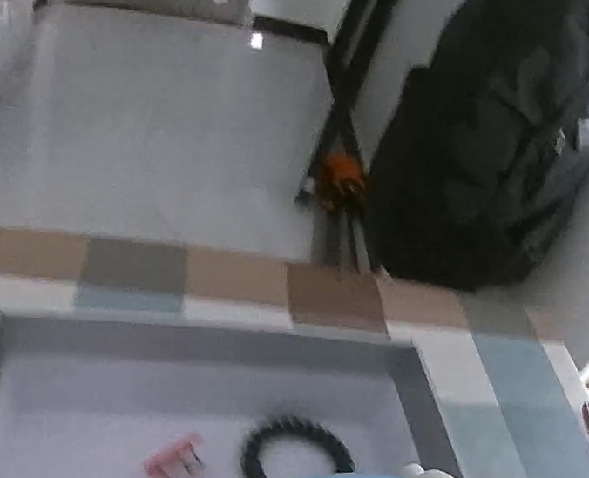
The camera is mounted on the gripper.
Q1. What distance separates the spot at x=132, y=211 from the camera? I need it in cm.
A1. 106.1

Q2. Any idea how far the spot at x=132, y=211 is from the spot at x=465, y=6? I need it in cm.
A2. 74.5

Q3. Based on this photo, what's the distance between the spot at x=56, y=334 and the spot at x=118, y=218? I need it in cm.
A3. 87.5

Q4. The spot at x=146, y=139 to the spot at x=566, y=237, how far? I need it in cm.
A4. 104.7

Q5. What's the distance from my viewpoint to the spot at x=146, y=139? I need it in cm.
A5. 130.7

